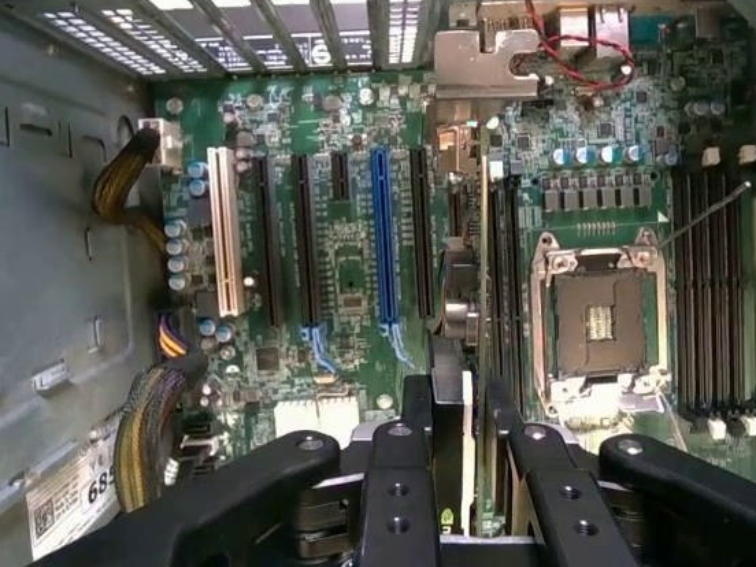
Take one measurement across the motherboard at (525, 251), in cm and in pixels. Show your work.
Actual size ≈ 31.5 cm
Opposite edges: (167, 261), (746, 245)
Size in pixels = √((746 - 167)² + (261 - 245)²) = 579 px
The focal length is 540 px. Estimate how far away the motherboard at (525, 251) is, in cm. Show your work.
Distance = focal length × actual size / size in pixels = 540 × 31.5 / 579 = 29.4 cm
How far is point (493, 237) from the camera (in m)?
0.287
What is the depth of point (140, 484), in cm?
20.7
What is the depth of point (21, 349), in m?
0.183
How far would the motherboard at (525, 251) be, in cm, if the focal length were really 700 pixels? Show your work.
Distance = focal length × actual size / size in pixels = 700 × 31.5 / 579 = 38.1 cm
